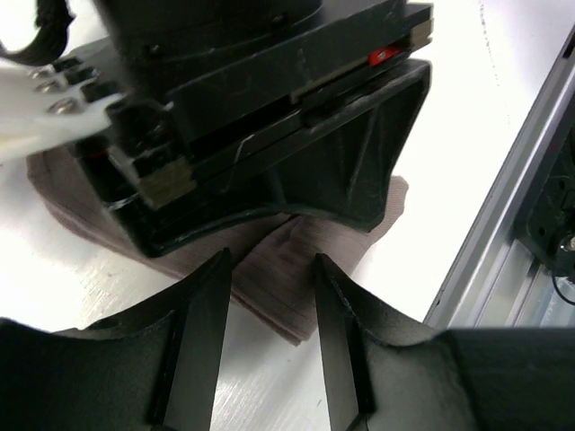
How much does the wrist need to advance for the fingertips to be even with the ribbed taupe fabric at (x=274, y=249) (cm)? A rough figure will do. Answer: About 1 centimeter.
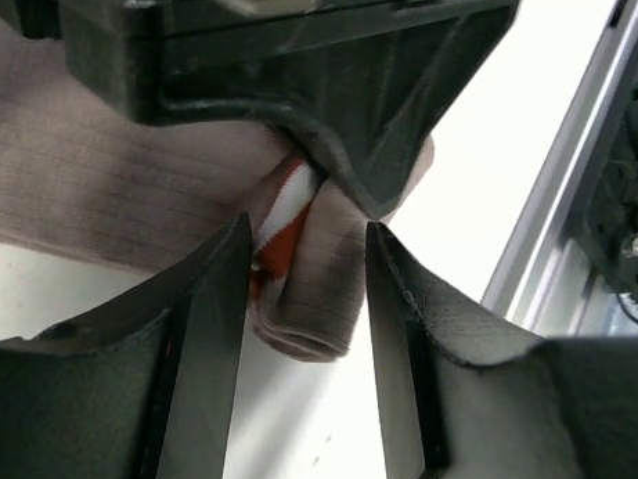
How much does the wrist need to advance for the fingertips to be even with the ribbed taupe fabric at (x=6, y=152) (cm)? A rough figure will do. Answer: About 1 centimeter.
